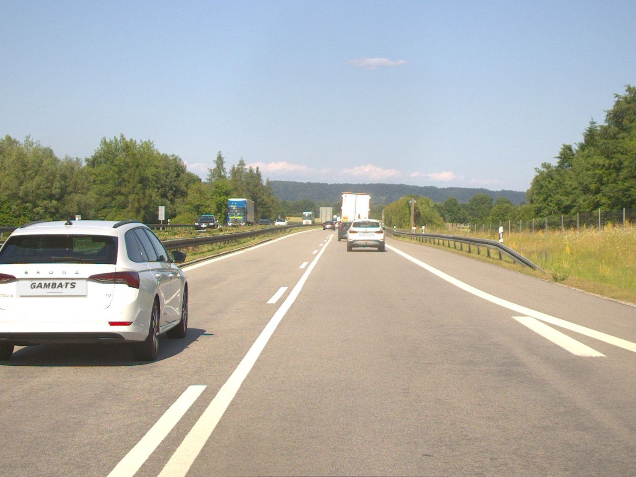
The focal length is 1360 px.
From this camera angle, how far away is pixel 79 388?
11.8 metres

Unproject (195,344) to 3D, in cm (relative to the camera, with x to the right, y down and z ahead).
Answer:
(-146, 125, 1625)

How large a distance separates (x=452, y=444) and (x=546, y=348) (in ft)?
23.1

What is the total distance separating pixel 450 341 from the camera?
16.8 meters

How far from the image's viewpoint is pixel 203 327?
18.6 m

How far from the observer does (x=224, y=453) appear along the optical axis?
28.8 ft

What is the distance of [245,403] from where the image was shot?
439 inches

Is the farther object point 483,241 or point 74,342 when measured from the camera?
point 483,241

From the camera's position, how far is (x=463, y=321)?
65.7 feet

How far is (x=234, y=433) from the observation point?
380 inches

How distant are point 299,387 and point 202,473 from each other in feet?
13.1

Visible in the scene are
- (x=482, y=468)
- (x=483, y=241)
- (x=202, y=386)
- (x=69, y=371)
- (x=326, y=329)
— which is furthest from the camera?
(x=483, y=241)

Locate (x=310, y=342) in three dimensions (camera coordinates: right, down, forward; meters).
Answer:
(-0.09, 1.26, 16.54)

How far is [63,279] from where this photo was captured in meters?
11.3

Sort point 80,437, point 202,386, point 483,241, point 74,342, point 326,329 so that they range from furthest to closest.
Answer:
point 483,241
point 326,329
point 202,386
point 74,342
point 80,437

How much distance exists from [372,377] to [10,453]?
495 centimetres

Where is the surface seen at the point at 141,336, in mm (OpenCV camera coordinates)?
(-1636, 900, 12620)

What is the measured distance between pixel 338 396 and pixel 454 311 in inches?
425

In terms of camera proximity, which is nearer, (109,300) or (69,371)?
(109,300)

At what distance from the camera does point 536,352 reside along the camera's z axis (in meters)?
15.5

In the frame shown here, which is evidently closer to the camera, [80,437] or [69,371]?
[80,437]

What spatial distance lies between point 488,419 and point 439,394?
1.55 metres

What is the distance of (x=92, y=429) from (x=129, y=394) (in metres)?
1.85
